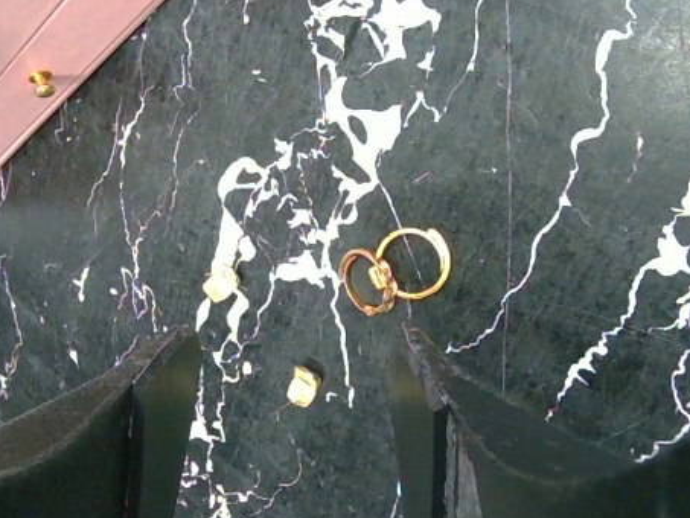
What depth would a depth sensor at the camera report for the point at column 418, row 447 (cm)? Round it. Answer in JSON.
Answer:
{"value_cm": 10}
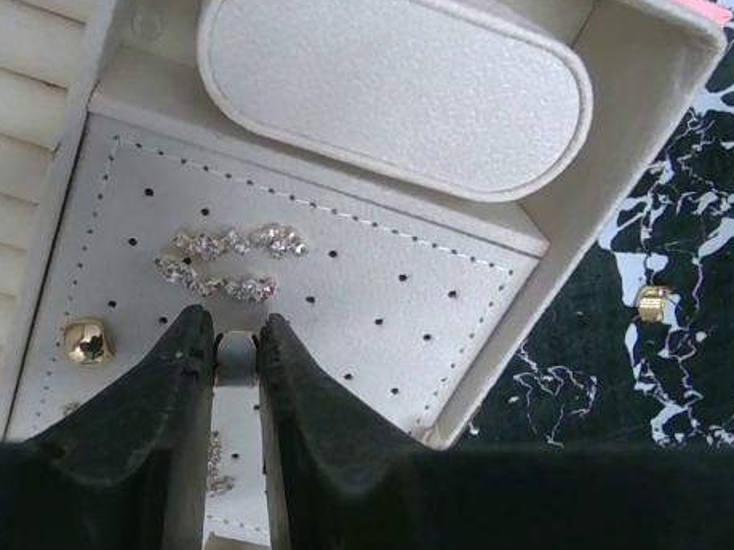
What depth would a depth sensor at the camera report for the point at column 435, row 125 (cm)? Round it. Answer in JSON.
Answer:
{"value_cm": 12}
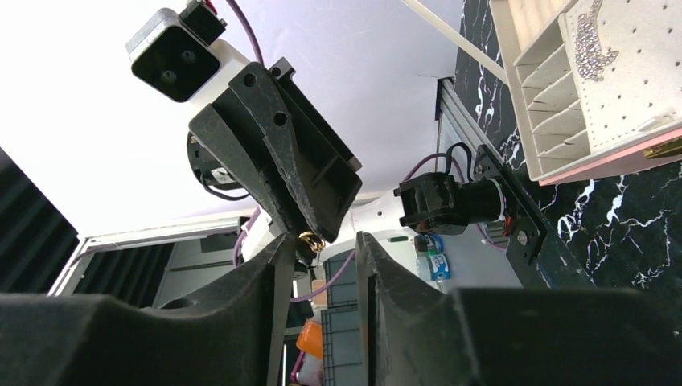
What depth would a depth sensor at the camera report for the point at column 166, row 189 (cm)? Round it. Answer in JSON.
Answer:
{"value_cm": 82}
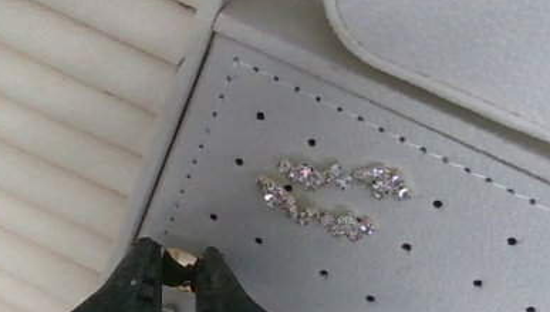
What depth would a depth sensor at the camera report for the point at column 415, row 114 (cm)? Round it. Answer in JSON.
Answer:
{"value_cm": 12}
